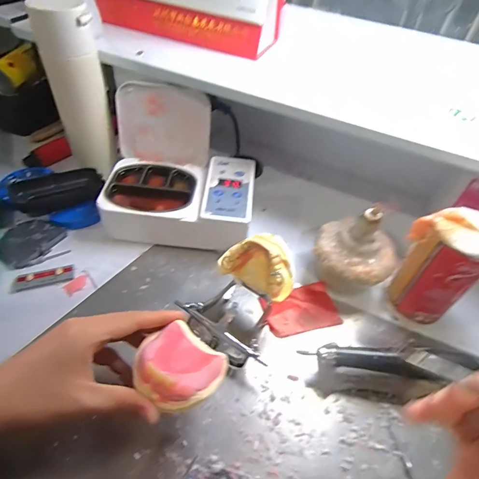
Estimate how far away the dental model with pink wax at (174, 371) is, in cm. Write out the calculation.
Endpoints: (142, 340), (209, 396)
True size ≈ 7.0 cm
Apparent size = √((209 − 142)² + (396 − 340)²) = 87 px
Focal length ≈ 350 px
Distance = focal length × true size / apparent size = 350 × 7.0 / 87 = 28.2 cm
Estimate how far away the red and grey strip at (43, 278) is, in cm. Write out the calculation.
Endpoints: (11, 285), (74, 271)
True size ≈ 7.3 cm
Apparent size = √((74 − 11)² + (285 − 271)²) = 65 px
Distance = focal length × true size / apparent size = 350 × 7.3 / 65 = 39.3 cm
